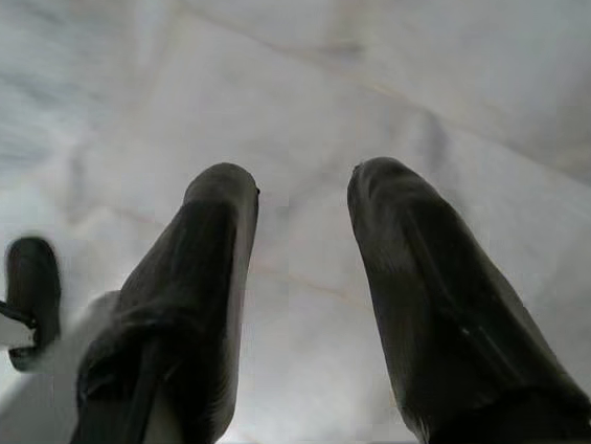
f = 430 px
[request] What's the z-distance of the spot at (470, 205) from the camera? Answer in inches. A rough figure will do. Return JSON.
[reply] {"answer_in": 26}
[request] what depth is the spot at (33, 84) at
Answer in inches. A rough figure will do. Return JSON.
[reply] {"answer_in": 23}
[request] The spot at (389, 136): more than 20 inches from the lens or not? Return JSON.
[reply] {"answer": true}
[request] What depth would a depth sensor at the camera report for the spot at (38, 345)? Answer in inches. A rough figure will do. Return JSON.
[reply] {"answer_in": 21}
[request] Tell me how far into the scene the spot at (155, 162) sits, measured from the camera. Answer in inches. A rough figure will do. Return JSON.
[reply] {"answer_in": 24}
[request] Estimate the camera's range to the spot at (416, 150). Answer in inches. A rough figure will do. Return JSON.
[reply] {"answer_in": 25}
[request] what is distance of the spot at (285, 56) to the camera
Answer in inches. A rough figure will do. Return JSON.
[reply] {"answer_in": 24}
